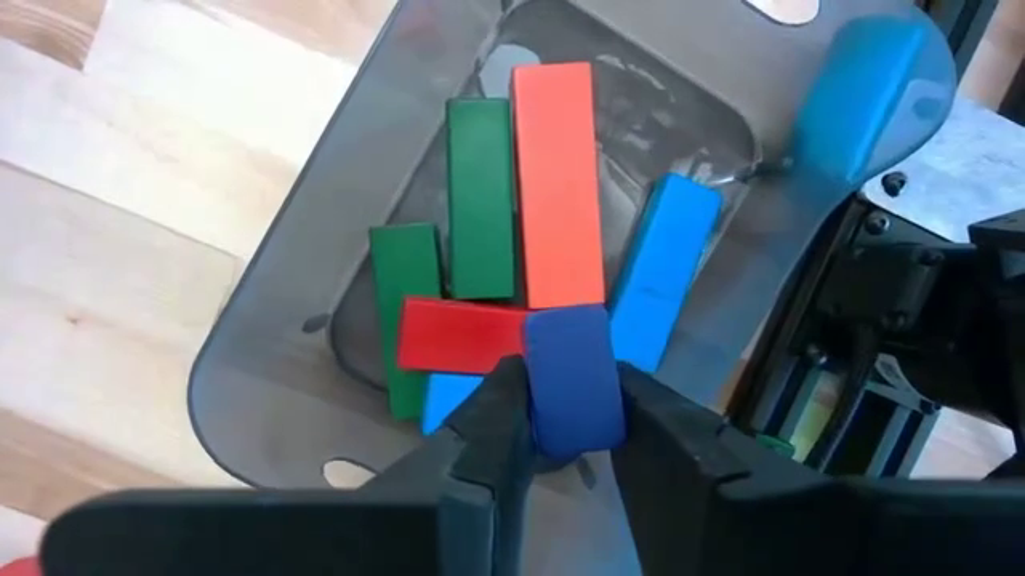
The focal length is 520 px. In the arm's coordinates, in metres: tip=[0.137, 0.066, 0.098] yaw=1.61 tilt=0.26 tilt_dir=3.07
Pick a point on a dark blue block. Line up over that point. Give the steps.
Dark blue block: at (570, 376)
Where the gripper would land: (569, 380)
Offset right in the picture ≈ -0.003 m
Offset up in the picture ≈ 0.006 m
Picture right, in the arm's axes = (cos(yaw), sin(yaw)) = (cos(1.61), sin(1.61)) = (-0.039, 0.999)
Picture up, in the arm's axes = (-sin(yaw), cos(yaw)) = (-0.999, -0.039)
Move = offset right × picture right + offset up × picture up = -0.003 × (-0.039, 0.999) + 0.006 × (-0.999, -0.039) = (-0.006, -0.003) m
Goal = tip + move = (0.137, 0.066) + (-0.006, -0.003) = (0.131, 0.063) m
Distance to move = √((-0.006)² + (-0.003)²) = 0.007 m
Lined up to begin with (within 0.02 m)? 0.007 < 0.02, so yes
